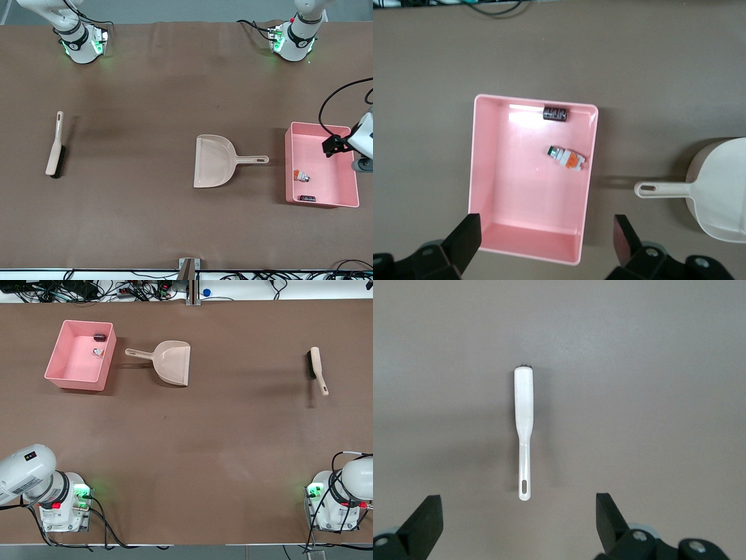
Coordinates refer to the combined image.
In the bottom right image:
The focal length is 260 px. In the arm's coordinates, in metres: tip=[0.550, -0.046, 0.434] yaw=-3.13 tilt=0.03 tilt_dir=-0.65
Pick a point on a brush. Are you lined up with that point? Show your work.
Brush: at (523, 430)
Spot straight below the gripper: (533, 412)
Gap right in the image ≈ -0.021 m
Gap up in the image ≈ -0.036 m
Image right, in the arm's axes = (cos(yaw), sin(yaw)) = (cos(-3.13), sin(-3.13)) = (-1.000, -0.012)
Image up, in the arm's axes = (-sin(yaw), cos(yaw)) = (0.012, -1.000)
Move = gap right * image right + gap up * image up = -0.021 * (-1.000, -0.012) + (-0.036) * (0.012, -1.000) = (0.021, 0.036) m
Target = tip + move = (0.550, -0.046) + (0.021, 0.036) = (0.571, -0.010) m
Length of the move = sqrt(0.021^2 + 0.036^2) = 0.042 m
Lined up (within 0.02 m)? 0.042 >= 0.02, so no
